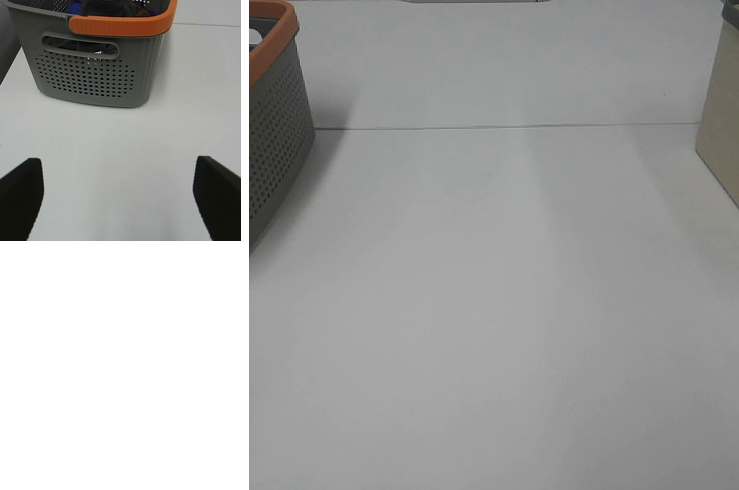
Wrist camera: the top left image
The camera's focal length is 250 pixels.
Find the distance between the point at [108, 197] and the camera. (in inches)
Around 14.5 in.

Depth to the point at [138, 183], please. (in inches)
Around 15.1 in.

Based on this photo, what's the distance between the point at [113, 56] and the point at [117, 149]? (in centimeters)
Around 15.4 cm.

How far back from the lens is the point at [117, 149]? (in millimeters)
Around 422 mm.

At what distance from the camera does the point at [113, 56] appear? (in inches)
Around 14.6 in.

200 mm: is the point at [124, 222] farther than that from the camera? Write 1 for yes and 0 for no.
1

